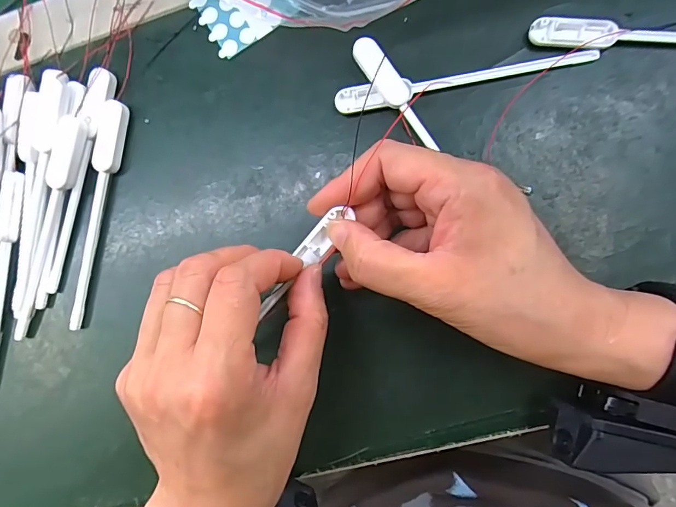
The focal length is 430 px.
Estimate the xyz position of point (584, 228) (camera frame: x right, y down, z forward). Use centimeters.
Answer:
(13.5, -1.4, 23.8)

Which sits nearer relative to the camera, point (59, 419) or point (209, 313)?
point (209, 313)

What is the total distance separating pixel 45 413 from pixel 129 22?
258mm

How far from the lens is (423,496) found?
0.330 m

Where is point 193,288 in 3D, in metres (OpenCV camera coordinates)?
(-0.058, 0.014, 0.176)

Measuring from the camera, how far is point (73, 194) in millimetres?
278

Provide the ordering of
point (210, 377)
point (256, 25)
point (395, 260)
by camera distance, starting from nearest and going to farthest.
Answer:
point (210, 377), point (395, 260), point (256, 25)

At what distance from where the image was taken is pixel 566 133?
243mm

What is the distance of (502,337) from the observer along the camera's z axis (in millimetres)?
177

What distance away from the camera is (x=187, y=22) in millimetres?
280

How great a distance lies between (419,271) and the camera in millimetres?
180

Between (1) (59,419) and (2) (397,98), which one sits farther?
(1) (59,419)

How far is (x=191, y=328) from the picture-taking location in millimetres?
170

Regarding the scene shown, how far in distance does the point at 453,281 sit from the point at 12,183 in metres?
0.280

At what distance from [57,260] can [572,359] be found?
0.298m

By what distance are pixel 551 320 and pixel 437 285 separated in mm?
45

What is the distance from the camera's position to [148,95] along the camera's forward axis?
0.281 metres

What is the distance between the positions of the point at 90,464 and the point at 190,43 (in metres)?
0.274

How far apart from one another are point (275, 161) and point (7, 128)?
173mm

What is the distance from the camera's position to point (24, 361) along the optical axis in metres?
0.282

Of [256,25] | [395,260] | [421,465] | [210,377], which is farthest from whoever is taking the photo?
[421,465]

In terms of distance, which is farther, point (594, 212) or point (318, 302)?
point (594, 212)

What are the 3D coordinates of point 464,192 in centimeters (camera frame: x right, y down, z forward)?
(5.1, -2.5, 17.7)
